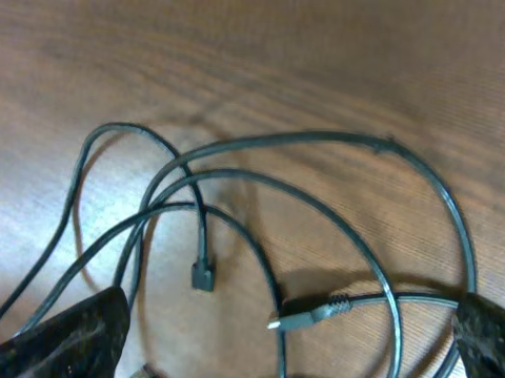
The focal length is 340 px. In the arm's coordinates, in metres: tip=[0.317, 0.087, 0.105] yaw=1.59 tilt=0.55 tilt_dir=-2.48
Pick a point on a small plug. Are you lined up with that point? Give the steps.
Small plug: pixel (303, 311)
Spot straight below the gripper: (361, 247)
Offset right in the image ≈ -0.034 m
Offset up in the image ≈ -0.039 m
Image right, in the arm's axes = (cos(yaw), sin(yaw)) = (cos(1.59), sin(1.59)) = (-0.019, 1.000)
Image up, in the arm's axes = (-sin(yaw), cos(yaw)) = (-1.000, -0.019)
Move = offset right × image right + offset up × image up = -0.034 × (-0.019, 1.000) + (-0.039) × (-1.000, -0.019) = (0.040, -0.033) m
Target = tip + move = (0.317, 0.087) + (0.040, -0.033) = (0.357, 0.054) m
Distance to move = √(0.040² + (-0.033)²) = 0.052 m
Lined up (within 0.02 m)? 0.052 ≥ 0.02, so no
